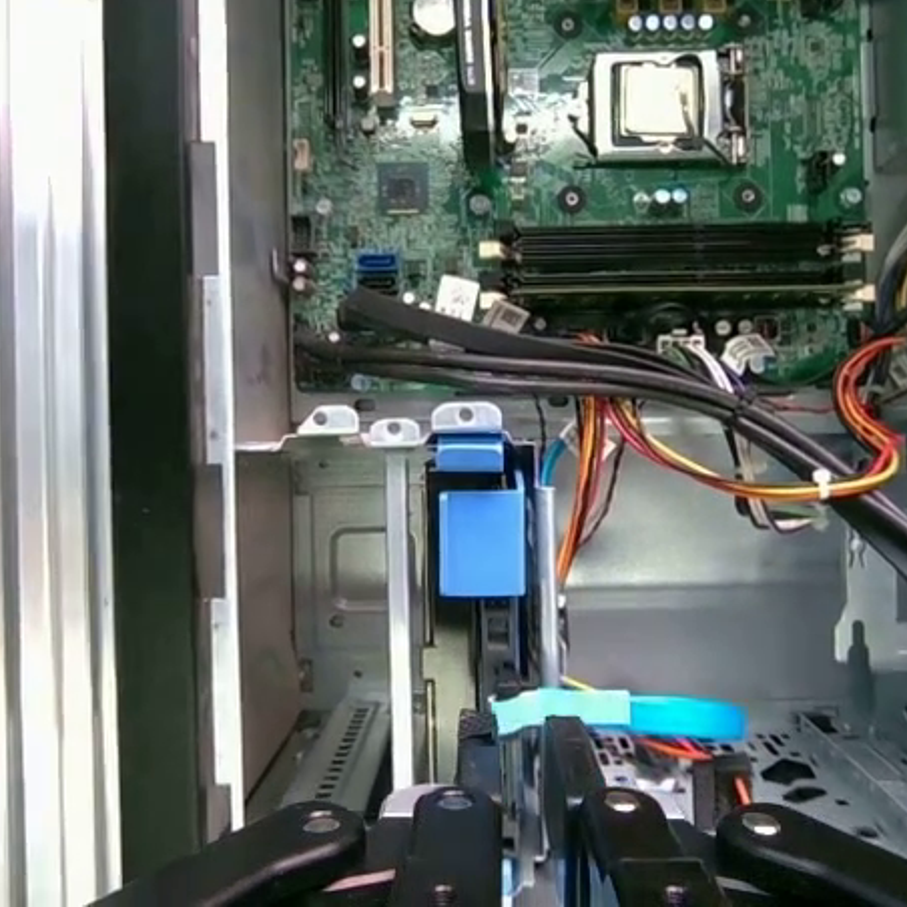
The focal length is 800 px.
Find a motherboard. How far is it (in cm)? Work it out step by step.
Location: (552, 139)
Endpoints: (291, 163), (865, 163)
Size in pixels = 865 - 291 = 574 px
True size ≈ 24.4 cm
Depth = focal length × true size / size in pixels = 800 × 24.4 / 574 = 34.0 cm
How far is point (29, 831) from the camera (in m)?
0.36
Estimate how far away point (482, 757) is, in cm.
14.3
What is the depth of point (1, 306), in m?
0.36
